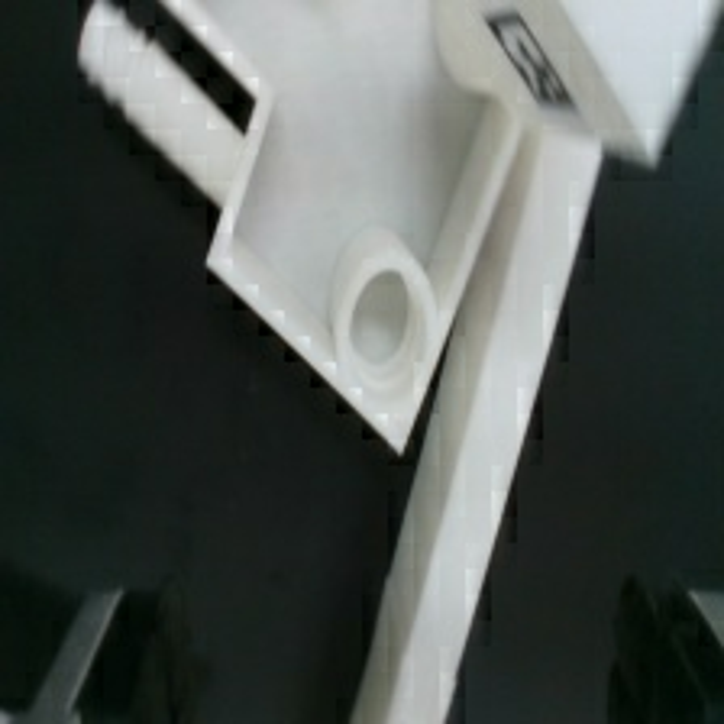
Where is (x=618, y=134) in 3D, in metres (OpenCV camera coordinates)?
(0.053, -0.026, 0.108)

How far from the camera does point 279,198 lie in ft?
0.578

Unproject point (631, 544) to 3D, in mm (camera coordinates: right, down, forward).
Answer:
(117, 47, 227)

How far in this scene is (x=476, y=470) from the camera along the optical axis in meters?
0.175

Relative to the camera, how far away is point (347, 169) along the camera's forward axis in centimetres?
17.9

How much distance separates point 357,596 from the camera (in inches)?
8.20

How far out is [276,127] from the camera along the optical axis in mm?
172

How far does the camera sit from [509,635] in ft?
0.737

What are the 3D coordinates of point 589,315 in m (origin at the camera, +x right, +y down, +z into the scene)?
(0.089, -0.009, 0.205)

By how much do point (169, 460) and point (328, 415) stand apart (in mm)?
58

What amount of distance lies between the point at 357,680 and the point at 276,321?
4.02 inches

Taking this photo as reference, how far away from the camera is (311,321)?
17.8 cm

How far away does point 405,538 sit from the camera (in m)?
0.200

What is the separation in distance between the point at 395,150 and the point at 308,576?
0.099m

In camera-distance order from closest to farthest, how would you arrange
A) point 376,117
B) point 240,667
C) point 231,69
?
point 231,69 → point 376,117 → point 240,667

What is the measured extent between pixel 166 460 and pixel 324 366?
0.219ft

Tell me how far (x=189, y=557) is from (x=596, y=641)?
178 mm

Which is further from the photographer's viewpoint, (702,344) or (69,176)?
(702,344)

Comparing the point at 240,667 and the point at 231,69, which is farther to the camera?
the point at 240,667

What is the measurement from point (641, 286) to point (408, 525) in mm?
108

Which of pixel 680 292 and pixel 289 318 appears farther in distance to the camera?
pixel 680 292

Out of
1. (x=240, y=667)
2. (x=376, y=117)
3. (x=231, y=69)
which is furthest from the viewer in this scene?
(x=240, y=667)

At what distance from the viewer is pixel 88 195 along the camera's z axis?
0.167m
